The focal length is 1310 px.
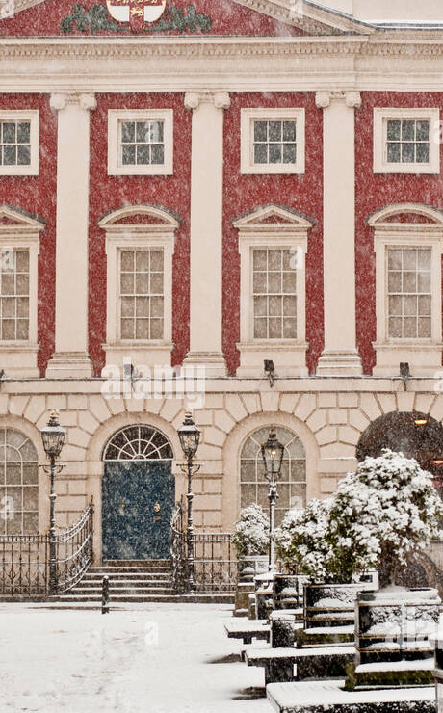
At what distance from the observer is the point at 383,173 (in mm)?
31414

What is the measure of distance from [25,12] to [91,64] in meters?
1.97

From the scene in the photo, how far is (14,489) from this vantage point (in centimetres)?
3049

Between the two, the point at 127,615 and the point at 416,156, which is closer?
the point at 127,615

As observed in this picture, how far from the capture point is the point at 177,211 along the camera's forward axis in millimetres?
31239

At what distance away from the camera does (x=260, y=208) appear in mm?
31124

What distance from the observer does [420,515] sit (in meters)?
12.9

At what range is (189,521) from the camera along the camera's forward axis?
94.0ft

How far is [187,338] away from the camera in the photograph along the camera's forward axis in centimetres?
3093

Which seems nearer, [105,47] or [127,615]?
[127,615]

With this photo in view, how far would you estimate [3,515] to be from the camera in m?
30.4

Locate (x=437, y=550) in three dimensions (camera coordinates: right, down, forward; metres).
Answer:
(4.89, 4.39, 29.77)

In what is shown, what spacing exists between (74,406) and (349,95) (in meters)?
9.67

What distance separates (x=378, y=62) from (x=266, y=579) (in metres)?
16.7

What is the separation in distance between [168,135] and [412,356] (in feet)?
25.5

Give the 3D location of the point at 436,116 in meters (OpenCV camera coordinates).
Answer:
(5.05, -5.63, 31.54)

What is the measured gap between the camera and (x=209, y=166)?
1229 inches

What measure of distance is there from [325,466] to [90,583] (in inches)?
238

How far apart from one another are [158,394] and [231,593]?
16.8 feet

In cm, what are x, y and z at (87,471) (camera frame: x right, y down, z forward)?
(-313, 268, 3042)
